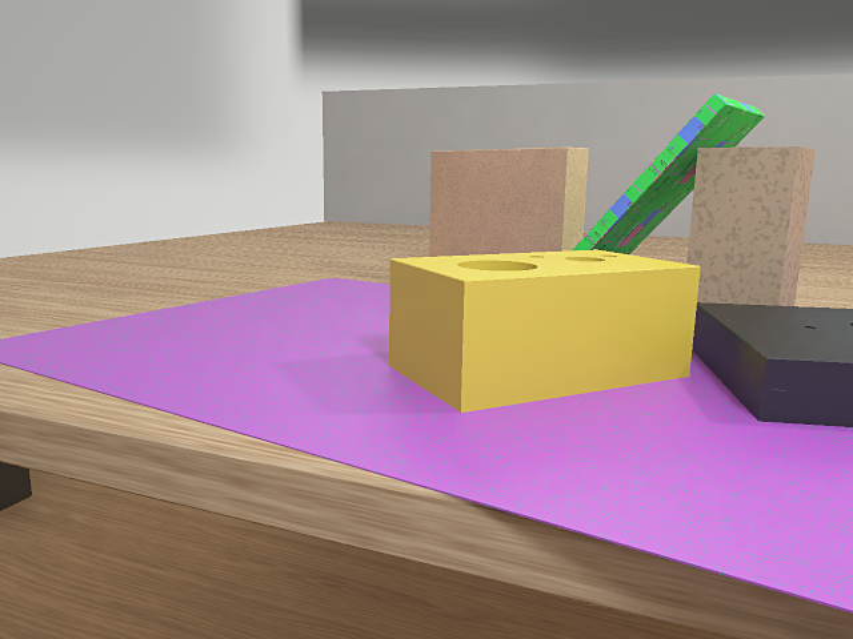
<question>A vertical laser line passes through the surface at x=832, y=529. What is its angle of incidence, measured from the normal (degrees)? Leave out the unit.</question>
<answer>0</answer>
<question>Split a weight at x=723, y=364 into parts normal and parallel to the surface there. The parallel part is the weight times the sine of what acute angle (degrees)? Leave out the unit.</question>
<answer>90</answer>
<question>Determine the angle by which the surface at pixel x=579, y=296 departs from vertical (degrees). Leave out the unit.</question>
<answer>0</answer>
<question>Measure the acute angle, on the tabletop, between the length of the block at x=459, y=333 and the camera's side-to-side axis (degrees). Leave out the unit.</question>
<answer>26</answer>
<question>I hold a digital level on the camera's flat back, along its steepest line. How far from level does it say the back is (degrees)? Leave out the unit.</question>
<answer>78</answer>
